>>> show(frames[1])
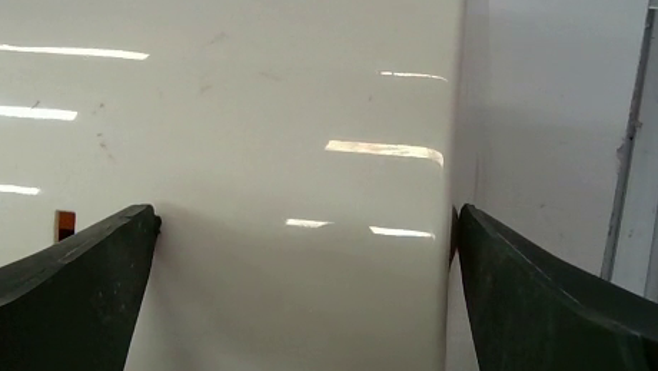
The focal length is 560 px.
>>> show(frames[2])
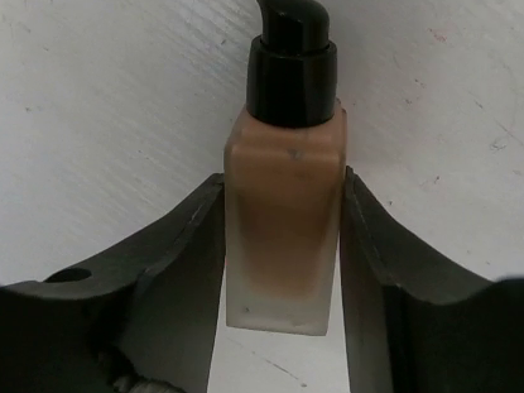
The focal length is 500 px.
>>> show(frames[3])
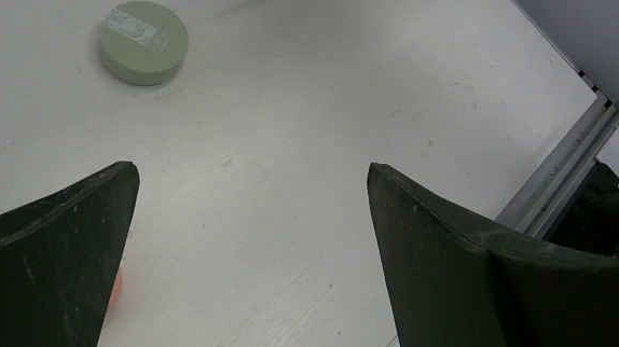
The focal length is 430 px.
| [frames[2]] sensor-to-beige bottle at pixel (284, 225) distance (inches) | 5 |
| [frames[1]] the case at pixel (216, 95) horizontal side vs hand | left |
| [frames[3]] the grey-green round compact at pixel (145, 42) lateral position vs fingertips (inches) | 4 left |
